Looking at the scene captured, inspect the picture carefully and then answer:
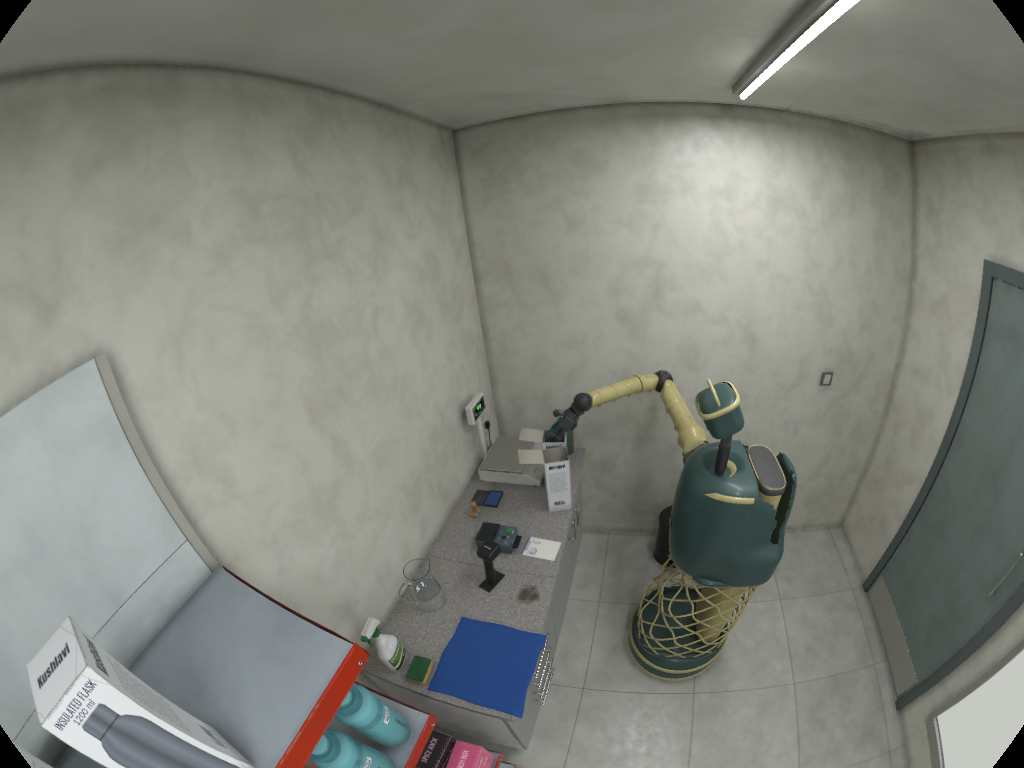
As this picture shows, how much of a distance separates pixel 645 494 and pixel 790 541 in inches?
48.79

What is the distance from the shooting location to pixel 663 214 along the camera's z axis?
157.1 centimetres

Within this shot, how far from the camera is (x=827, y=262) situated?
1.370 metres

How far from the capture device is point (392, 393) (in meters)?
1.307

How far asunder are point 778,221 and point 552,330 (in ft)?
4.484

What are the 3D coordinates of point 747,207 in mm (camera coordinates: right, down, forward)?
(1153, -864, 1417)

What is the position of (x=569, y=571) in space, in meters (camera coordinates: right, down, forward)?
(0.321, 1.045, 1.871)

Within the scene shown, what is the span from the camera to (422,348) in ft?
4.943

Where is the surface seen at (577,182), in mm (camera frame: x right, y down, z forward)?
(322, -992, 1622)

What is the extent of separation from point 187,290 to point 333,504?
727 mm

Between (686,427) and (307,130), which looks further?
(686,427)

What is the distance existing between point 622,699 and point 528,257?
239.6 centimetres

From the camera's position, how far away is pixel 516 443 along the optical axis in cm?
203.3

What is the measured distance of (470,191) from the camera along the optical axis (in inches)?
70.15

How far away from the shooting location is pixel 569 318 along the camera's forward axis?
1.946m

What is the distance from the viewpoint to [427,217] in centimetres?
149.7

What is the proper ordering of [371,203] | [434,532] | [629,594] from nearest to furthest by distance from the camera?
[371,203] → [434,532] → [629,594]

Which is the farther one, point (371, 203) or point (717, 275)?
point (717, 275)

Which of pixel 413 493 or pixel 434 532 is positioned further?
pixel 434 532

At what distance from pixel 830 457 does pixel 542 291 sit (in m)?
2.180

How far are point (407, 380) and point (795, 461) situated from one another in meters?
2.349

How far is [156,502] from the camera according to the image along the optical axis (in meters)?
0.447

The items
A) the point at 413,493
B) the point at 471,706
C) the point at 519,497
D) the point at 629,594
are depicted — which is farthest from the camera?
the point at 629,594
